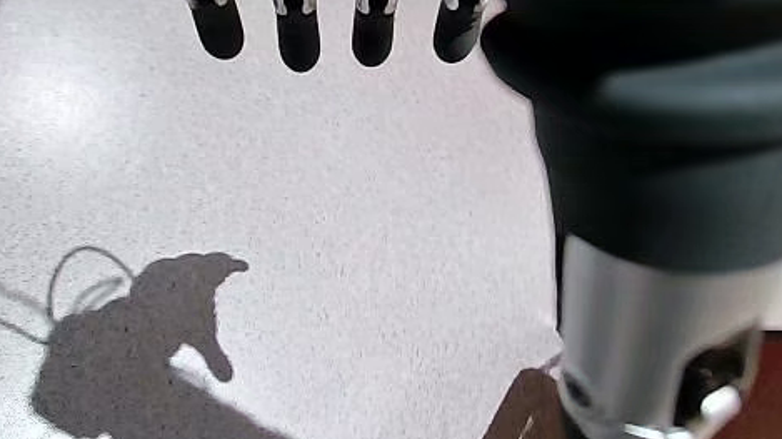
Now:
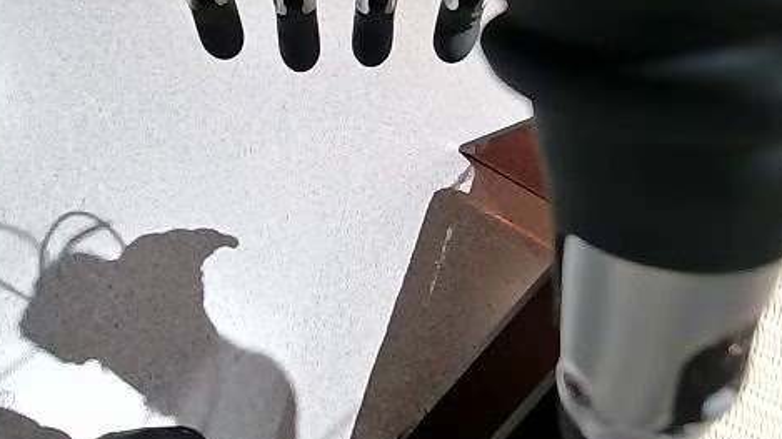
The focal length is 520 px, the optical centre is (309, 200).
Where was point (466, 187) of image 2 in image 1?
[555, 377]
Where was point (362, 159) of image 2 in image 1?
[453, 316]
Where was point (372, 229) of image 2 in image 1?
[447, 396]
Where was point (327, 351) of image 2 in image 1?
out of view
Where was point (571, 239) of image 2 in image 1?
on the gripper
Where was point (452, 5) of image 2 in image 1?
on the gripper
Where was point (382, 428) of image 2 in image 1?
out of view
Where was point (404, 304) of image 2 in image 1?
out of view
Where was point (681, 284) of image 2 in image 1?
on the gripper
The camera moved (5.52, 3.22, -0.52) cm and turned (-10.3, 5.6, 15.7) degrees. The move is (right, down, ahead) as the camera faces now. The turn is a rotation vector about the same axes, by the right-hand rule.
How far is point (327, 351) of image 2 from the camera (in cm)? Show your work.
Match in image 1: out of view, so can't triangulate
Depth by eye ≈ 55.3 cm
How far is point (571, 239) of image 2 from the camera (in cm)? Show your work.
Match in image 1: it moves with the camera, so can't triangulate
Depth by eye ≈ 7.4 cm
